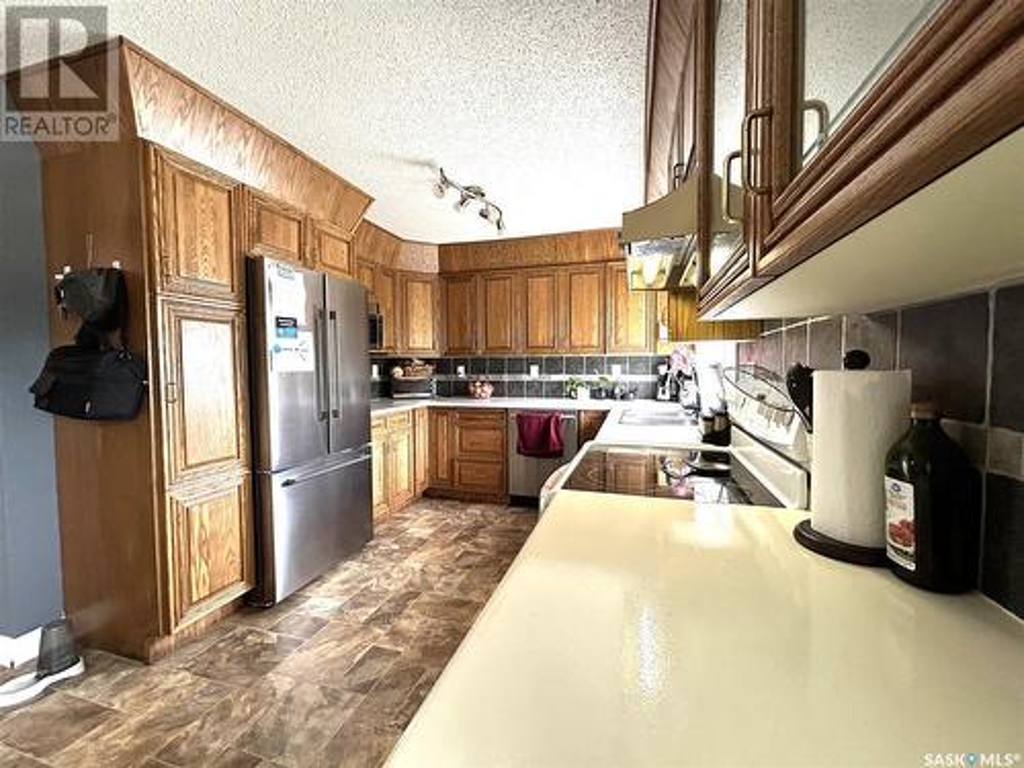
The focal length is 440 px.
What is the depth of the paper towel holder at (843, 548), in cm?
71.6
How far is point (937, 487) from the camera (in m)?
0.604
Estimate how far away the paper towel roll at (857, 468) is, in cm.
72.1
